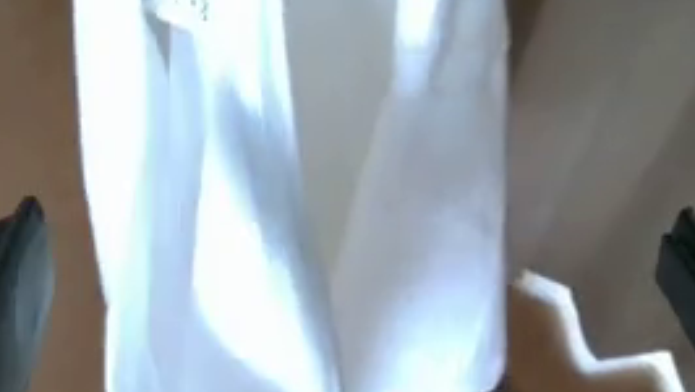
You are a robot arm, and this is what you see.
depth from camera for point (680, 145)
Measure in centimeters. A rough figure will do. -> 95 centimeters.
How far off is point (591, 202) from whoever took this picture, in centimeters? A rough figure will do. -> 113 centimeters.
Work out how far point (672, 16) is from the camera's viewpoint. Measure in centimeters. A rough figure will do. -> 86 centimeters.
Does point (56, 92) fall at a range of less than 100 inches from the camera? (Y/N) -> Y.
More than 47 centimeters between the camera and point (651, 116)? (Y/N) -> Y.
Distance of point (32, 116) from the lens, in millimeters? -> 1498 millimeters.
